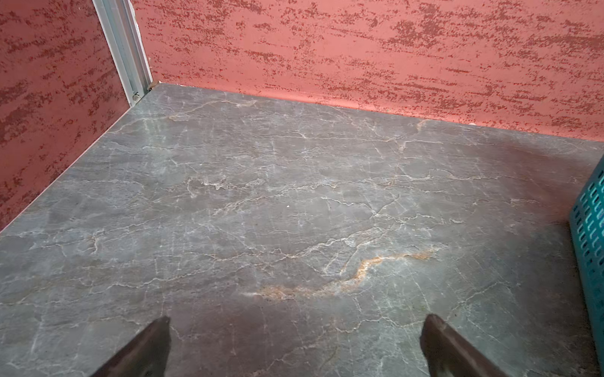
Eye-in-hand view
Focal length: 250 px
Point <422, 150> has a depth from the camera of 35.6 centimetres.
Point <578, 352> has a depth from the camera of 19.5 centimetres.
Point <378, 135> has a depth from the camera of 36.8 centimetres.
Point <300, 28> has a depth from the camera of 37.1 centimetres.
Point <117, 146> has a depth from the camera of 29.2 centimetres.
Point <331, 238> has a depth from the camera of 23.9 centimetres.
